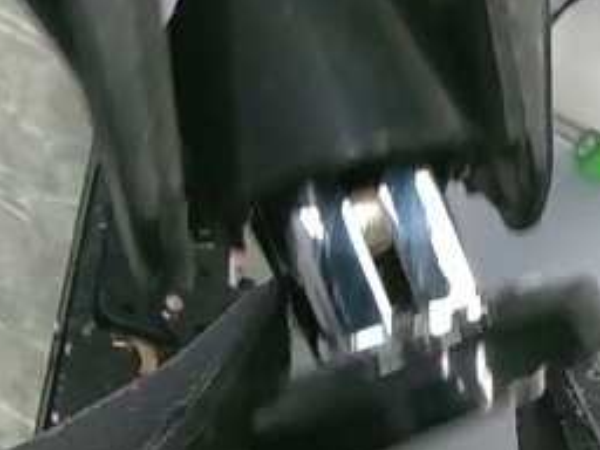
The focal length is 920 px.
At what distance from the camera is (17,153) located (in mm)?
529

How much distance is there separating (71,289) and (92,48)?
421mm

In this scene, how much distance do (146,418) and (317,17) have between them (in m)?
0.044

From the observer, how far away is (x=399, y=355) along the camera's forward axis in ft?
0.277

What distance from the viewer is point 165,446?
0.284 ft

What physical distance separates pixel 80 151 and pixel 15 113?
1.60 inches

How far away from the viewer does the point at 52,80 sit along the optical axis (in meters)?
0.580

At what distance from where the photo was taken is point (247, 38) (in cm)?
8.8

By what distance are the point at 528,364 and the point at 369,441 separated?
1.8 centimetres

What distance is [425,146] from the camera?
84mm

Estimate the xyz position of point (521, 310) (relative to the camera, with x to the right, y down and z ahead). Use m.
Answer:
(0.021, 0.008, 0.083)

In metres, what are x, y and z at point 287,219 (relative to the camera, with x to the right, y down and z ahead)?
(-0.001, -0.001, 0.087)

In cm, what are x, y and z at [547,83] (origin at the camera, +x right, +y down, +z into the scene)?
(2.5, -1.4, 9.0)

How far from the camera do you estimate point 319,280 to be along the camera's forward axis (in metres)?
0.086

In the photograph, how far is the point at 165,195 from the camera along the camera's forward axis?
85mm

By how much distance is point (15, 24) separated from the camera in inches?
23.45
